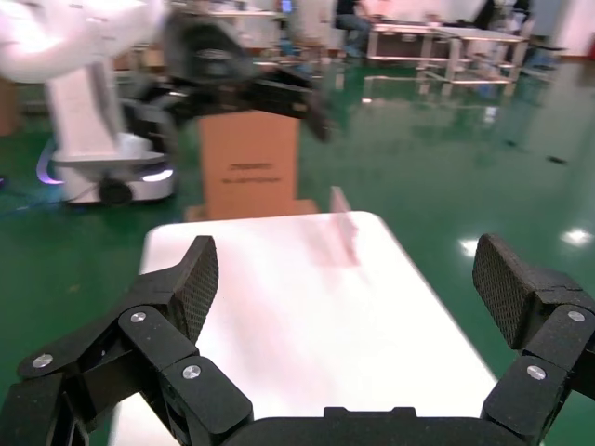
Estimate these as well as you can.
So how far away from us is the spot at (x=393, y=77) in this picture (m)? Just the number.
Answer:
5.511
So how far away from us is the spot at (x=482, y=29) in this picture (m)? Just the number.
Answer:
5.603
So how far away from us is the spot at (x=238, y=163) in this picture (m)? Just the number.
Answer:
1.718
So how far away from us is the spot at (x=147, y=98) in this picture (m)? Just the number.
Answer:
0.319
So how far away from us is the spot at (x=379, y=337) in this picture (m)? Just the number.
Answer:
0.692
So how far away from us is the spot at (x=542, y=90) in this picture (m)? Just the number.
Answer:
4.865
